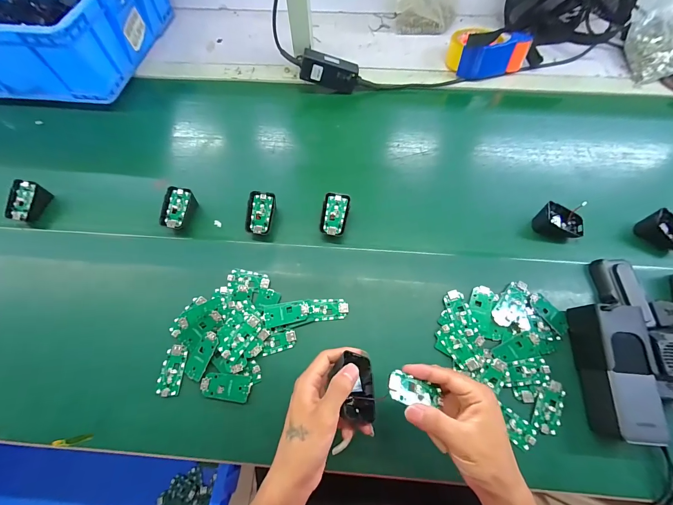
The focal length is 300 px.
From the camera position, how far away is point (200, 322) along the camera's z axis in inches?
16.63

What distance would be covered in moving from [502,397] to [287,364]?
0.941 feet

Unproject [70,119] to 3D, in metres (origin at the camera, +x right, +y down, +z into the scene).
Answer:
(-0.601, -0.301, 0.671)

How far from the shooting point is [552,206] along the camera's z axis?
0.474 m

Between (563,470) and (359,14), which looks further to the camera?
(359,14)

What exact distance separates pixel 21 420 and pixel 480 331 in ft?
2.087

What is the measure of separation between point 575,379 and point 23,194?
90.2 centimetres

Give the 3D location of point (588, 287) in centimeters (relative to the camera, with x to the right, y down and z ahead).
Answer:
(37.7, 5.2, 44.4)

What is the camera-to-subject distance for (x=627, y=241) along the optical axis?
0.488m

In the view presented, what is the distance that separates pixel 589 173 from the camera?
54.0cm

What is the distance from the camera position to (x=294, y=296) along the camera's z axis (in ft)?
1.449

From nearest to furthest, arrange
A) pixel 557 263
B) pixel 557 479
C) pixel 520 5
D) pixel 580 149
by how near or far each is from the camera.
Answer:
pixel 557 479 → pixel 557 263 → pixel 580 149 → pixel 520 5

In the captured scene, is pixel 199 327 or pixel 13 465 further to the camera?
pixel 13 465

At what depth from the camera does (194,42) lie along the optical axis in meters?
0.744

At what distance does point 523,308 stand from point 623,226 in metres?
0.266

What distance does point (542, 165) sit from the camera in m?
0.549

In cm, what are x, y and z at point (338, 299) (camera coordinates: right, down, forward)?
(0.3, 7.0, 44.1)

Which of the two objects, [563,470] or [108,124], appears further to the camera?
[108,124]

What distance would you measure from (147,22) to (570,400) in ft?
3.619

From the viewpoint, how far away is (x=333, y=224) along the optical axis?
0.482m

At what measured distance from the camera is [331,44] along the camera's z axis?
720 mm

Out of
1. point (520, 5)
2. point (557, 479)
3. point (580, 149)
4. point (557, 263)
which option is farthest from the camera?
point (520, 5)

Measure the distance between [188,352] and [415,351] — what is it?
318 millimetres
